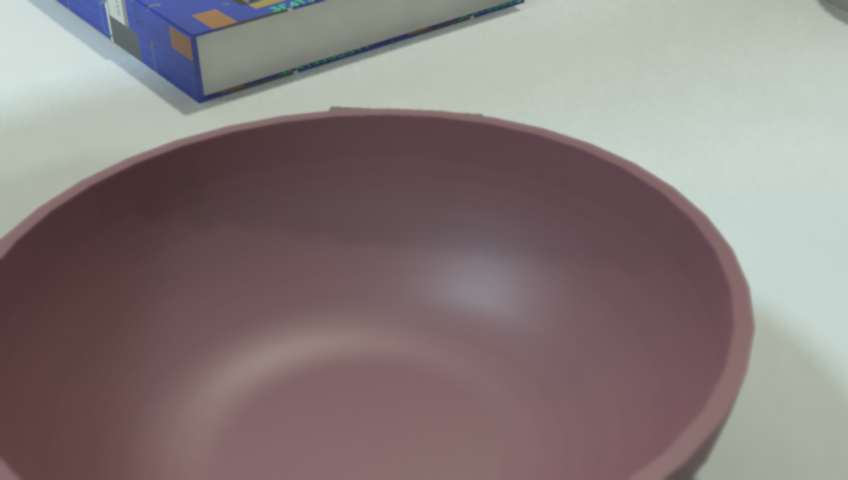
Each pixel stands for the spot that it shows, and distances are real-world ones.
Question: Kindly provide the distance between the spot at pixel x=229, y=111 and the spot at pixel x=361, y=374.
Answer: ~0.135 m.

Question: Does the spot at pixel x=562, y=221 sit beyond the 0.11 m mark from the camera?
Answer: Yes.

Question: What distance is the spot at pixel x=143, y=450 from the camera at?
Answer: ~0.211 m.

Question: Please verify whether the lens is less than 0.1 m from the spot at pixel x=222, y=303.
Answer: No.

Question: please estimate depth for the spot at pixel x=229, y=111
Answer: ~0.344 m.

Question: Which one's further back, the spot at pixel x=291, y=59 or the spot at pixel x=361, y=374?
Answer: The spot at pixel x=291, y=59.

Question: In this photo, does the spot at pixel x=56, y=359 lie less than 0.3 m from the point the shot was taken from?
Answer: Yes.

